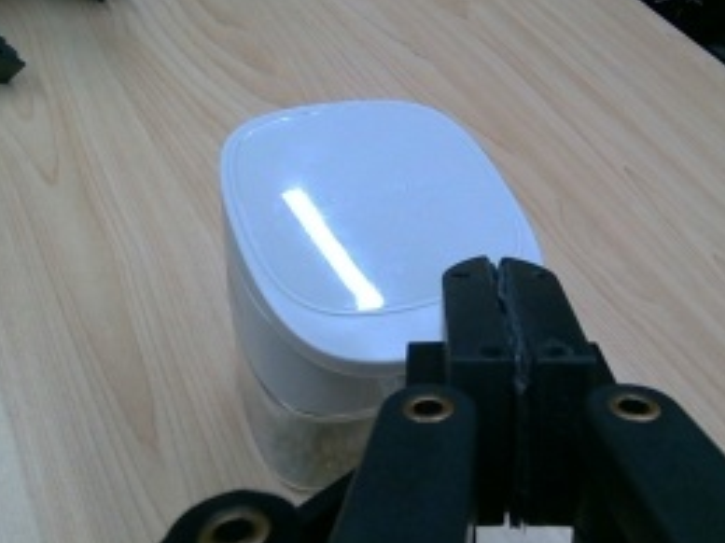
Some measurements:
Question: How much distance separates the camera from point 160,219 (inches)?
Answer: 11.6 inches

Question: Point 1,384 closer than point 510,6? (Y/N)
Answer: Y

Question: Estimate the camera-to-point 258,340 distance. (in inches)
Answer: 6.2 inches

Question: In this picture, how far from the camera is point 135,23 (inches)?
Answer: 15.3 inches

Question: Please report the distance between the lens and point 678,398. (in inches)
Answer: 10.4 inches

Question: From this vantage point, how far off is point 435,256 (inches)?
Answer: 5.9 inches

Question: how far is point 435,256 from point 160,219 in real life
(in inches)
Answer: 7.2 inches

